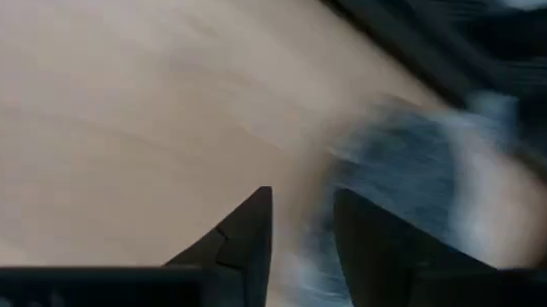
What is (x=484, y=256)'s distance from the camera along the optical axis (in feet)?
0.613

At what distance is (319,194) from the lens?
0.159 meters

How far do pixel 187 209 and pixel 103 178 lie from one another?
3.9 cm

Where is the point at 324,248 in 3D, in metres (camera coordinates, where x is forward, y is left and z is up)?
(0.161, -0.024, -0.045)

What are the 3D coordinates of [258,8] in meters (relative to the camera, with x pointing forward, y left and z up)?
(0.141, 0.006, 0.063)

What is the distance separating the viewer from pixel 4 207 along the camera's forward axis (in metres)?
0.136

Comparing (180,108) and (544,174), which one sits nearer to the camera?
(180,108)

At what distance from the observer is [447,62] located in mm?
154

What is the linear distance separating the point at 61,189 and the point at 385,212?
0.130 m

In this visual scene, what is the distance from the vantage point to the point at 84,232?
14.5 centimetres

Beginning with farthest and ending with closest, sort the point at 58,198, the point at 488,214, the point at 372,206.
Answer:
the point at 488,214 > the point at 58,198 > the point at 372,206

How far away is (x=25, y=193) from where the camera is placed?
0.136 metres

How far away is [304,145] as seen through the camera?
15.7cm

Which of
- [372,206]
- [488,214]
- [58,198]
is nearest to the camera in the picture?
[372,206]

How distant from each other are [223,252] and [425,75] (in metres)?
0.135

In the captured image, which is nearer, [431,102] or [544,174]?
[431,102]

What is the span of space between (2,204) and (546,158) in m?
0.262

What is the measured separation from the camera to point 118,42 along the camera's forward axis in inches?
5.23

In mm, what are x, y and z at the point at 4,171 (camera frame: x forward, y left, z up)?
(133, 110, -7)

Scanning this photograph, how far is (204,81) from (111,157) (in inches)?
2.03

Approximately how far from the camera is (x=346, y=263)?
0.093 m

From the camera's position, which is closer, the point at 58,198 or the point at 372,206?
the point at 372,206

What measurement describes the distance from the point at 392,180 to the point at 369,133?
0.026 meters
